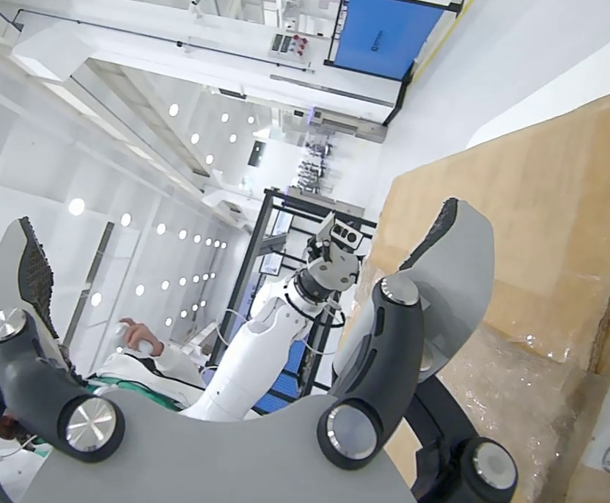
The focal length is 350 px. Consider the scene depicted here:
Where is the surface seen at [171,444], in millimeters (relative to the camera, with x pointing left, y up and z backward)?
(23, -32, -61)

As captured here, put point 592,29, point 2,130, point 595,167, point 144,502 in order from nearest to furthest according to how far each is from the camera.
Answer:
1. point 144,502
2. point 595,167
3. point 592,29
4. point 2,130

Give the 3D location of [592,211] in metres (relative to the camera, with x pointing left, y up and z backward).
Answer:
(-0.105, 0.014, -0.143)

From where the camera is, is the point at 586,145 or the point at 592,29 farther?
the point at 592,29

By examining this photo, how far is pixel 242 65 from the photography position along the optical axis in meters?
3.767

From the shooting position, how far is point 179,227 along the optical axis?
654.8 cm

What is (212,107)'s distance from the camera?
5906mm

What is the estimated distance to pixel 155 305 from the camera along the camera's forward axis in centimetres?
638.9

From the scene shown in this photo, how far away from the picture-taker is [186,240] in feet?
21.682

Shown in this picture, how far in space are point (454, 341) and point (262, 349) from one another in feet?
1.775

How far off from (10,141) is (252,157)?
362.2 centimetres

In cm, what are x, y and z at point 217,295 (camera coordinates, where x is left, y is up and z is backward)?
(172.7, -87.3, -672.2)

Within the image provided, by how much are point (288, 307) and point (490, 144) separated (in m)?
0.430

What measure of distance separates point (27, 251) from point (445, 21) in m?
4.115

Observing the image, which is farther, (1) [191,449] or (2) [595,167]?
(2) [595,167]

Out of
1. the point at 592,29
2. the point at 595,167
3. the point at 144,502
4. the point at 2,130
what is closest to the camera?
the point at 144,502

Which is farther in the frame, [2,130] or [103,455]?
[2,130]

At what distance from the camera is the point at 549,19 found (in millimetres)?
1756

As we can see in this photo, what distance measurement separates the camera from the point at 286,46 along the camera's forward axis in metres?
3.670

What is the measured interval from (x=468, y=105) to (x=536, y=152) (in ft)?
9.215

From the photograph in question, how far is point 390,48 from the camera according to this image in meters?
3.607

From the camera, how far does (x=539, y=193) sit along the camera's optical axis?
6.94 inches

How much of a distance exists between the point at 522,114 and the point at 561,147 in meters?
0.404
